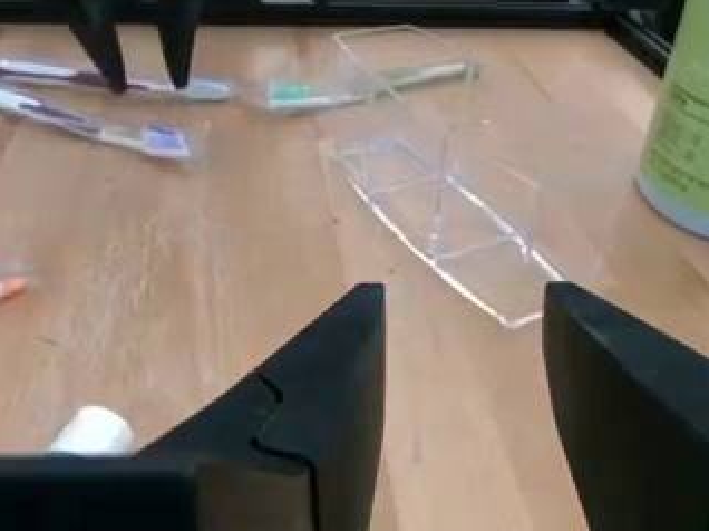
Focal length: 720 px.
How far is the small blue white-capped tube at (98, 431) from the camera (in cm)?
23.3
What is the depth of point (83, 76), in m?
0.51
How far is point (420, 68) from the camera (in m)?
0.58
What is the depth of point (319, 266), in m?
0.36
